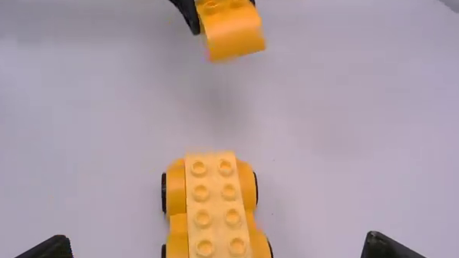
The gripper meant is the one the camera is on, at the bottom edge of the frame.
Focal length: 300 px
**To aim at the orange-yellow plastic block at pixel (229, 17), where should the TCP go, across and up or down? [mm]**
right: 7 millimetres, up: 61 millimetres

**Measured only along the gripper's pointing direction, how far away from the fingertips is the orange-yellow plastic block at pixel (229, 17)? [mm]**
112 millimetres

